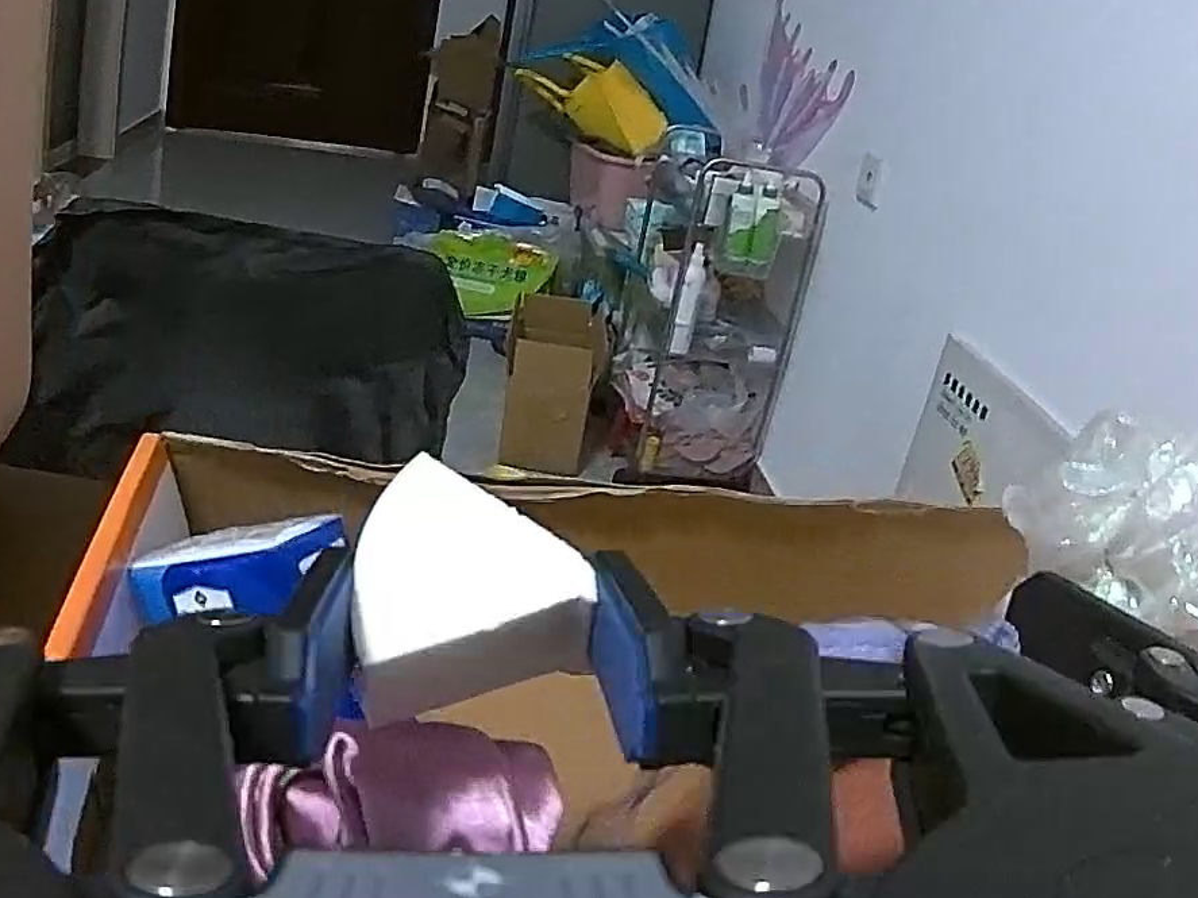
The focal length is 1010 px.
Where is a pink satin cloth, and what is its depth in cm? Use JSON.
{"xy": [397, 786], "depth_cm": 15.6}
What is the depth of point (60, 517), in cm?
35.2
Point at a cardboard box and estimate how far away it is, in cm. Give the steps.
Location: (554, 347)
Edge pixels: (507, 376), (593, 391)
Apparent size = sqrt((593 - 507)^2 + (391 - 376)^2) = 87 px
Actual size: about 17.2 cm
Depth = focal length * actual size / apparent size = 1010 * 17.2 / 87 = 199.7 cm
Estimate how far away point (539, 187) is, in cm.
284.2
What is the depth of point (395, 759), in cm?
16.0
